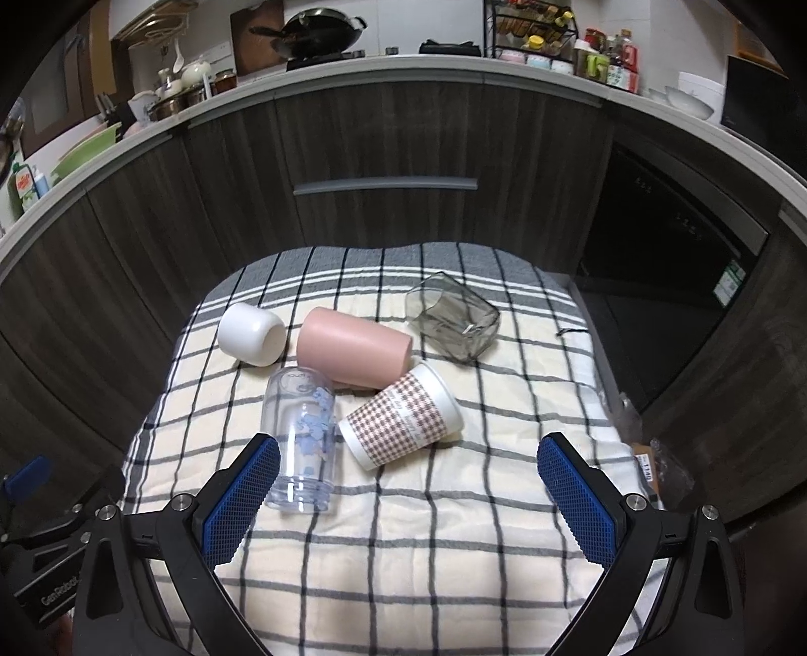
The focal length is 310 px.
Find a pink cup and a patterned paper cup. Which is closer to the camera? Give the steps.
Pink cup: pixel (357, 351), depth ≈ 28.7 cm
Patterned paper cup: pixel (416, 411), depth ≈ 24.4 cm
Compare the depths: 24.4 < 28.7
Closer: patterned paper cup
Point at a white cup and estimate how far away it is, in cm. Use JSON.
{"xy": [250, 333], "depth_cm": 30.9}
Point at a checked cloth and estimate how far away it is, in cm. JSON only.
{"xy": [447, 550], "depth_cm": 22.0}
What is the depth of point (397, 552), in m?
0.220
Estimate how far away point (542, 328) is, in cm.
37.4
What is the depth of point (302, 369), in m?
0.276
